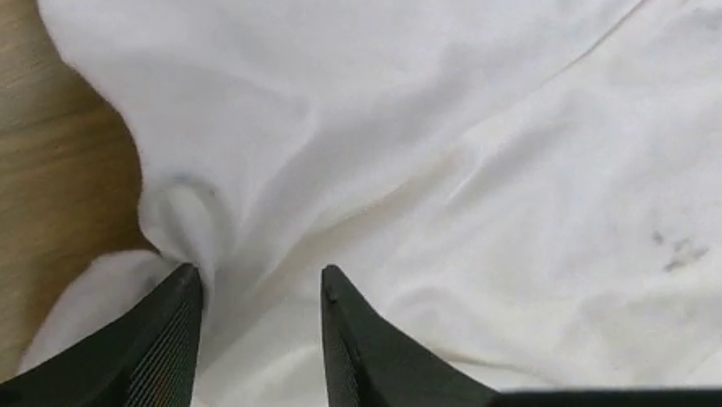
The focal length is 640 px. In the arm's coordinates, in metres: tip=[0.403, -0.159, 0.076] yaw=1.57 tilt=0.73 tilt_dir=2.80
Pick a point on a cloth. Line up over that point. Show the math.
Cloth: at (389, 36)
Where the gripper would land: (225, 241)
Offset right in the image: about 0.051 m
Offset up in the image: about 0.058 m
Image right, in the arm's axes = (cos(yaw), sin(yaw)) = (cos(1.57), sin(1.57)) = (0.001, 1.000)
Image up, in the arm's axes = (-sin(yaw), cos(yaw)) = (-1.000, 0.001)
Move = offset right * image right + offset up * image up = 0.051 * (0.001, 1.000) + 0.058 * (-1.000, 0.001) = (-0.058, 0.051) m
New position = tip + move = (0.403, -0.159) + (-0.058, 0.051) = (0.345, -0.108) m
Length of the move = sqrt((-0.058)^2 + 0.051^2) = 0.077 m
Already lined up (within 0.02 m)? 0.077 >= 0.02, so no
